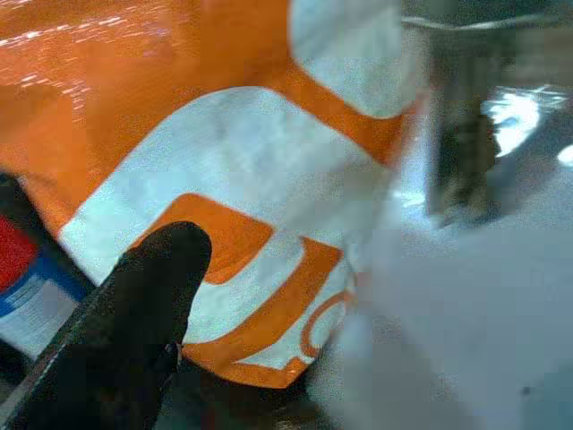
**How much farther from the camera is the point at [68, 197] than the point at [94, 300], in cm? A rough figure will do.**
11

**what's the real distance the point at [64, 310] to the point at [368, 32]
In cm, please. A rough figure will do.**
29

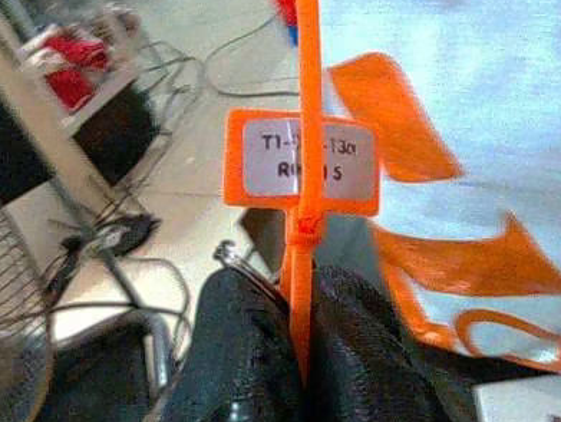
**How much farther from the camera is the point at [147, 358] than the point at [545, 382], in cm? A rough figure will do.**
42

**what's the real distance the point at [521, 55] to the point at [147, 358]
In cm, please. A rough figure will do.**
64

